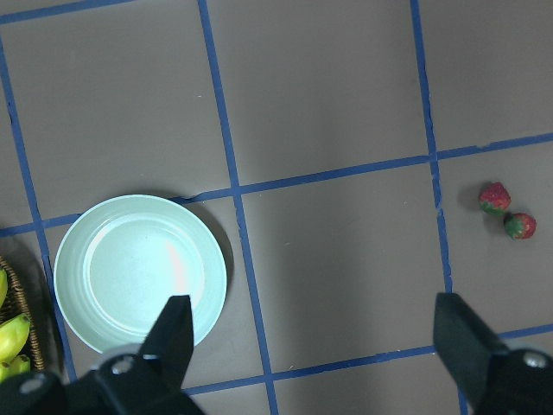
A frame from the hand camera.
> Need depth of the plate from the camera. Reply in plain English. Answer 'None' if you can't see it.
In camera coordinates, the plate has a depth of 0.465 metres.
